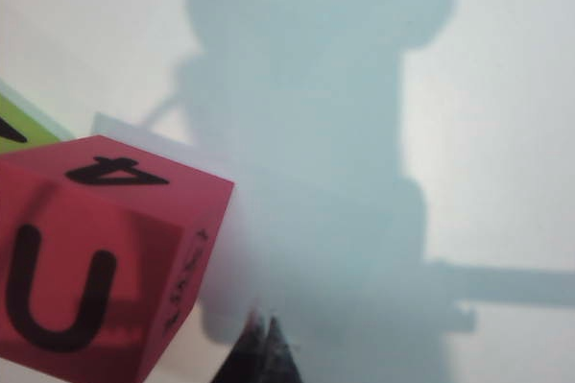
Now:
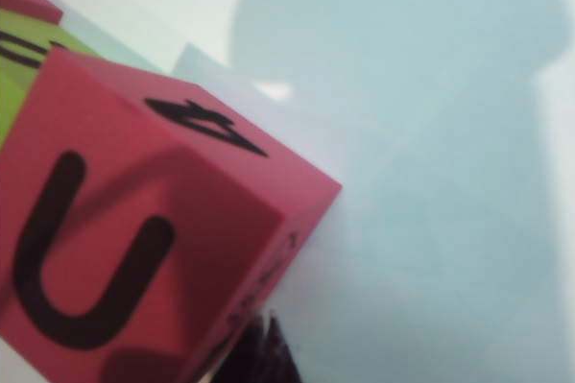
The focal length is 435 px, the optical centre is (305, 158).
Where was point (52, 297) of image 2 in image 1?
moved
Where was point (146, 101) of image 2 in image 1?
on the gripper
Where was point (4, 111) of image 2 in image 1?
out of view
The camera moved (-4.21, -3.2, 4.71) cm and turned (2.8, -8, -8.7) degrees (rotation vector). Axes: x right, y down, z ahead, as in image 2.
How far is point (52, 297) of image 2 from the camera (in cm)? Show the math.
In image 1: it moved, so can't triangulate
Depth by eye ≈ 7.7 cm
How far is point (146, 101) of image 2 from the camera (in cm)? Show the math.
In image 1: it moves with the camera, so can't triangulate
Depth by eye ≈ 8.0 cm
